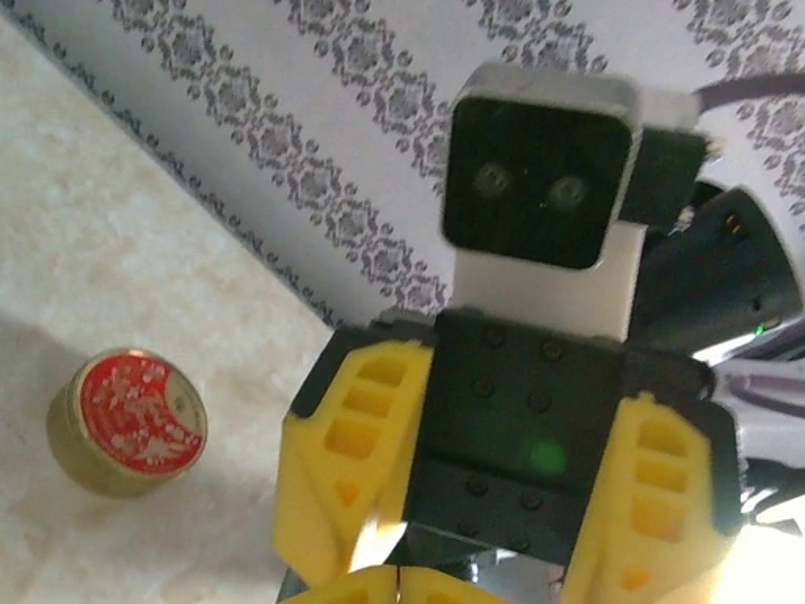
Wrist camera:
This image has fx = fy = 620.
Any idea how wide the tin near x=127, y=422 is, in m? 0.102 m wide.
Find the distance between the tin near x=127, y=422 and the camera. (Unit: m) The camera is 0.404 m from the tin near x=127, y=422.
